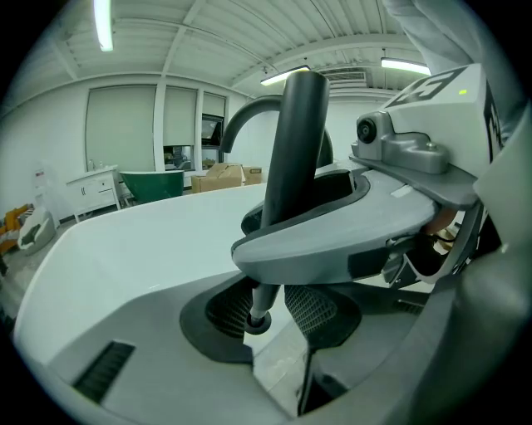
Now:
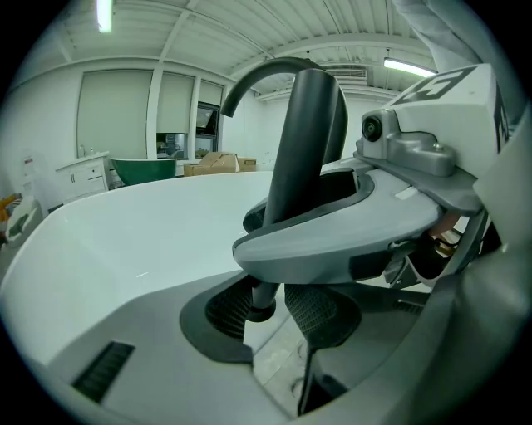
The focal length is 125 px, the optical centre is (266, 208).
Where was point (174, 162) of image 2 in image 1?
[181, 174]
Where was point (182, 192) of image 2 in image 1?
[190, 207]
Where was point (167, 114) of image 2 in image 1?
[173, 127]
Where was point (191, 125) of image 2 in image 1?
[197, 137]
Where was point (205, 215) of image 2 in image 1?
[213, 228]
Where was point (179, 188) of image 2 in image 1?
[187, 203]
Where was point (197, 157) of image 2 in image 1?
[204, 167]
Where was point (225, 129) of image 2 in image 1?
hidden
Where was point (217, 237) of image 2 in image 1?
[225, 249]
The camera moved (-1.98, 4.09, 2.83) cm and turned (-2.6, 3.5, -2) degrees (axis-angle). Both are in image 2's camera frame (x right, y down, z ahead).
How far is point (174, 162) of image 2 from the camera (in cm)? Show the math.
In image 1: (181, 174)
Lens distortion: too large to triangulate
Depth ≈ 207.7 cm
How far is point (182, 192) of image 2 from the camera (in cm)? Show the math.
In image 1: (190, 207)
Lens distortion: too large to triangulate
Depth ≈ 62.1 cm
